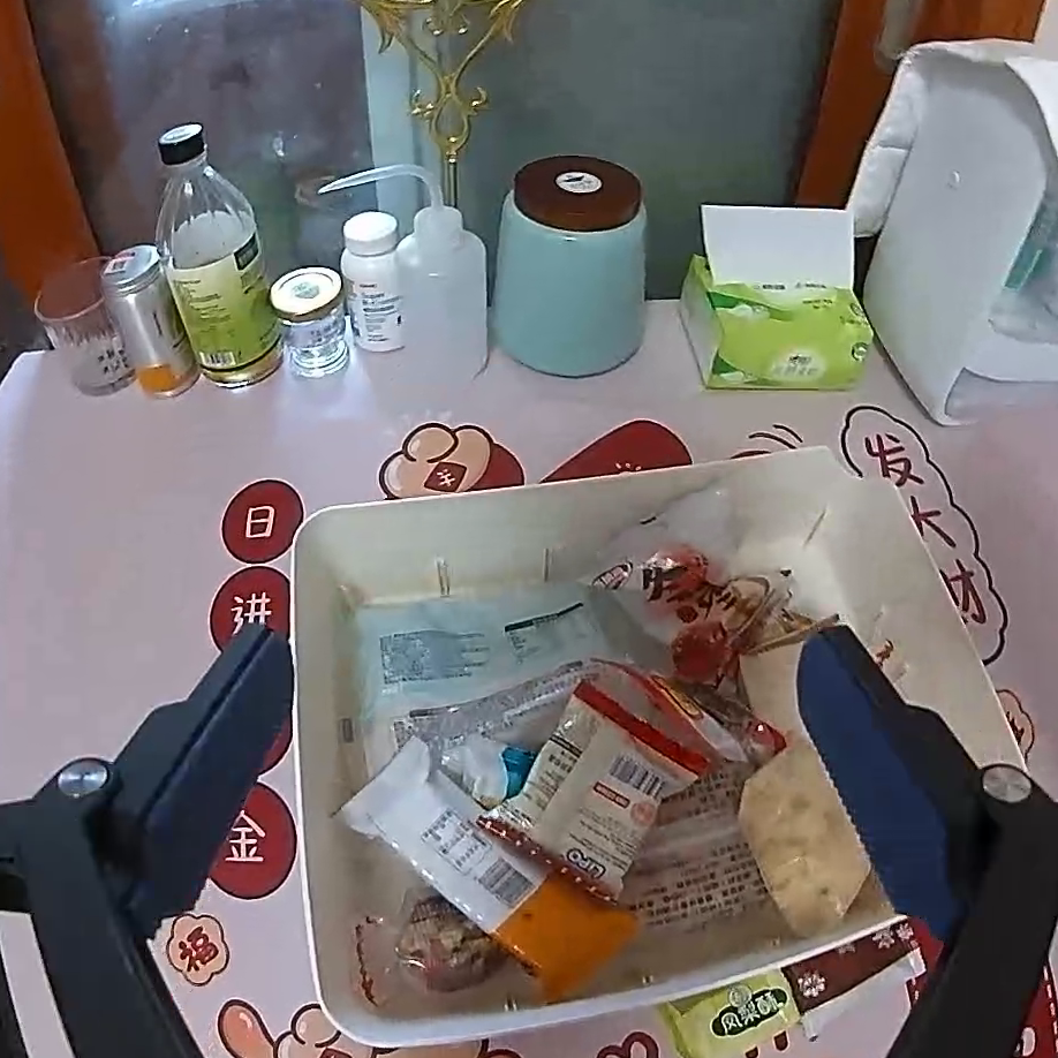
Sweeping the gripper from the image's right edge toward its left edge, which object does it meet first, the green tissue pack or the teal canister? The green tissue pack
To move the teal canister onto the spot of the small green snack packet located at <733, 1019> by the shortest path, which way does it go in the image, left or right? Right
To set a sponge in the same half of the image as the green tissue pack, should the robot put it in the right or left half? Right
